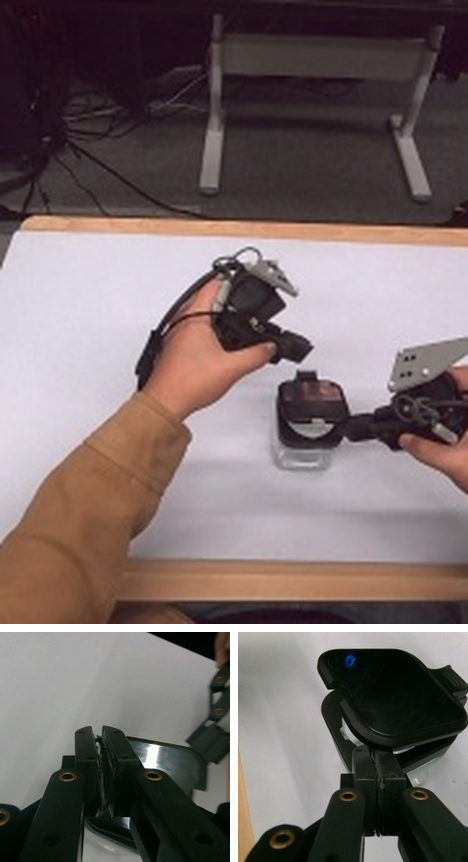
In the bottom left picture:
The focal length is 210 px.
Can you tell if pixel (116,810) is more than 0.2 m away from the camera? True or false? false
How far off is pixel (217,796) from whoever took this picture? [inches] 11.6 in
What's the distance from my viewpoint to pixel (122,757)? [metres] 0.081 m
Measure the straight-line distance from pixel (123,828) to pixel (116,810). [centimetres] 6.9 cm
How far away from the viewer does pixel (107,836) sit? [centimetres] 14.1 cm
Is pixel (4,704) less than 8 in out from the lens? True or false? false
